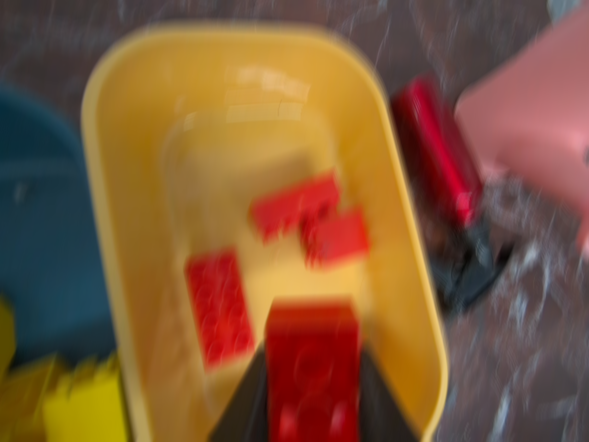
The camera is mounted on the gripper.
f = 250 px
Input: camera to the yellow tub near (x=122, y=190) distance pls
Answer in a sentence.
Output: It's 5.1 in away.
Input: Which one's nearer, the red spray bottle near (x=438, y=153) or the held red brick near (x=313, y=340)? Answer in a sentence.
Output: The held red brick is nearer the lens.
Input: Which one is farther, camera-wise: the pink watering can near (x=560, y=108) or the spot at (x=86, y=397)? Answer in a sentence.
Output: The pink watering can near (x=560, y=108) is more distant.
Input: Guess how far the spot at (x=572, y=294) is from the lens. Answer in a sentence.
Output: It's roughly 10.1 in from the lens.
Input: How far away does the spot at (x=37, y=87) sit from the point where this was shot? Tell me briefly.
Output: About 7.1 in from the camera.
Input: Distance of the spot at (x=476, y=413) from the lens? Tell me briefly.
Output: About 8.5 in.
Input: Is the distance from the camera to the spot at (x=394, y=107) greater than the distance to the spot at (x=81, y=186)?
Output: Yes.
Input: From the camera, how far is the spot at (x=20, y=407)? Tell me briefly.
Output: Close to 5.5 in.
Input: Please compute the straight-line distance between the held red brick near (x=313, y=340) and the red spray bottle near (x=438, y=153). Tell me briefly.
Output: Straight line: 7.2 in.
